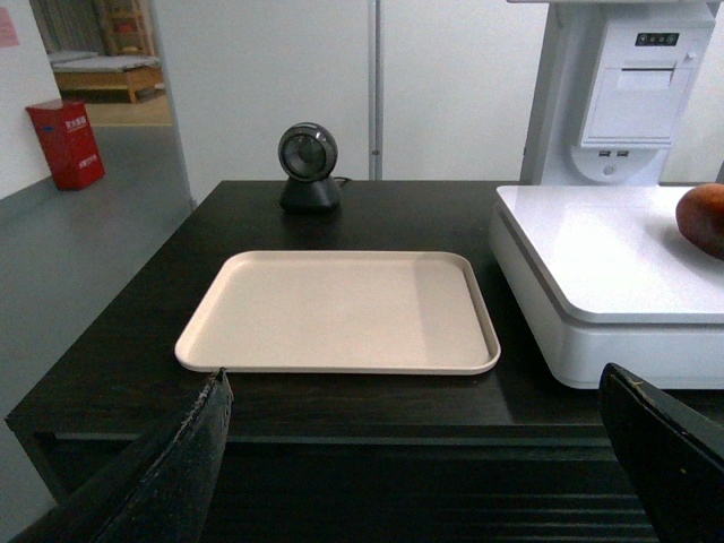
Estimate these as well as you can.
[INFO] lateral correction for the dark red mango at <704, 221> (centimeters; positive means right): +28.6
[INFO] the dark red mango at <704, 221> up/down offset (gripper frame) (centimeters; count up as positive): -8.9
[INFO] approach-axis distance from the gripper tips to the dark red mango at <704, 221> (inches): 11.7
